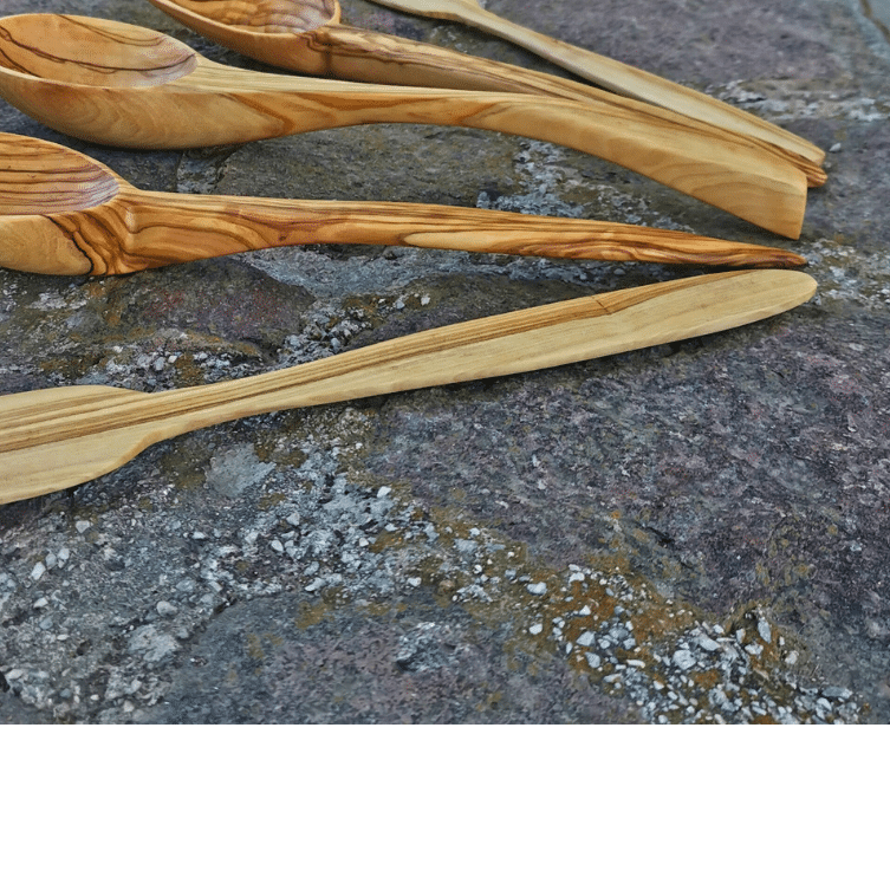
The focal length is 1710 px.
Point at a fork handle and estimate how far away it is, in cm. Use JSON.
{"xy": [498, 346], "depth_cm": 48.7}
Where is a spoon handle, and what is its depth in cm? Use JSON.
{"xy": [395, 226], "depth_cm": 50.7}
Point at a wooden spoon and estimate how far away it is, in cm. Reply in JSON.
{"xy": [171, 229], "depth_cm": 51.0}
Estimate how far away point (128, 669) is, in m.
0.421
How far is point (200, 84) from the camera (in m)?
0.559
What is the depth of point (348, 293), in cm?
52.3
